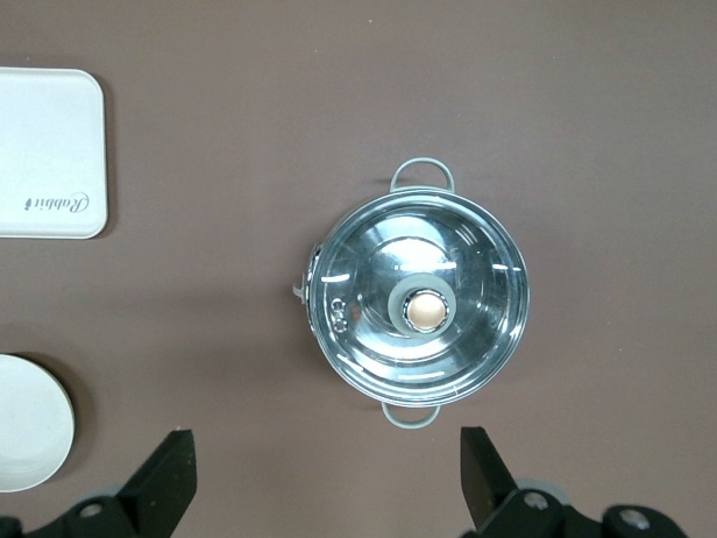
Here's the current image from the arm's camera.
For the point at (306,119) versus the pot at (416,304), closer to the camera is the pot at (416,304).
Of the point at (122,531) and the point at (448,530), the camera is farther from the point at (448,530).
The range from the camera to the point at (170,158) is 0.604 m.
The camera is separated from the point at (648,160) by 0.610 m.
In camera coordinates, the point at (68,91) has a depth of 0.589 m.
